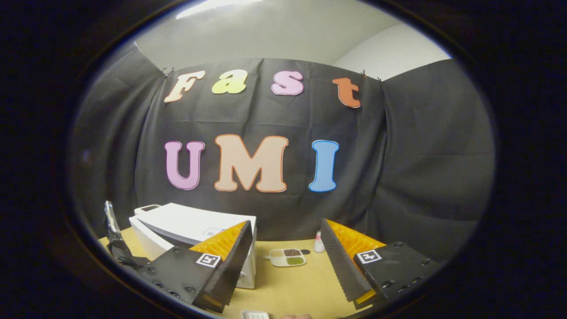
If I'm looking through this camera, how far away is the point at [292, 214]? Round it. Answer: Somewhere near 73 centimetres.
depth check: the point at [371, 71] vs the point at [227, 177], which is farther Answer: That's the point at [371, 71].
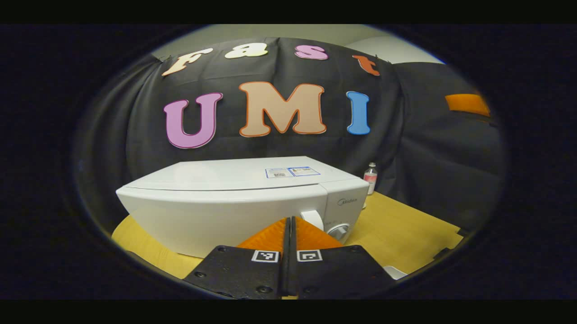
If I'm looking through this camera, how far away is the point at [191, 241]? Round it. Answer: Somewhere near 15 centimetres.
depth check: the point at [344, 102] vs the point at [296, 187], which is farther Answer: That's the point at [344, 102].
